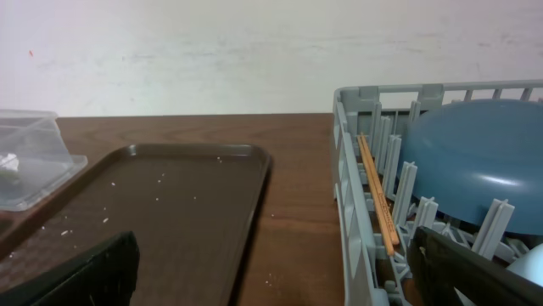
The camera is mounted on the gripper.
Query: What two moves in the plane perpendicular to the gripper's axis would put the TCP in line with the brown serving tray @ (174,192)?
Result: Move 14.0 centimeters to the left and 15.0 centimeters down.
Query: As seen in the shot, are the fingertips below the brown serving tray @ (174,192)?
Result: Yes.
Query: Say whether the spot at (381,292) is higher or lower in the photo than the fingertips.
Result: The spot at (381,292) is lower in the photo.
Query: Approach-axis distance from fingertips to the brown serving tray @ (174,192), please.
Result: Something like 26.8 centimeters.
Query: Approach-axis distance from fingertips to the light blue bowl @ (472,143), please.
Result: Something like 18.1 centimeters.
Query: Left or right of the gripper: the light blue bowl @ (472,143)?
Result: right
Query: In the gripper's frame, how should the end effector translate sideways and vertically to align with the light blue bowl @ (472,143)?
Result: The alignment correction needed for the light blue bowl @ (472,143) in the gripper frame is 20.1 centimeters to the right and 3.4 centimeters down.
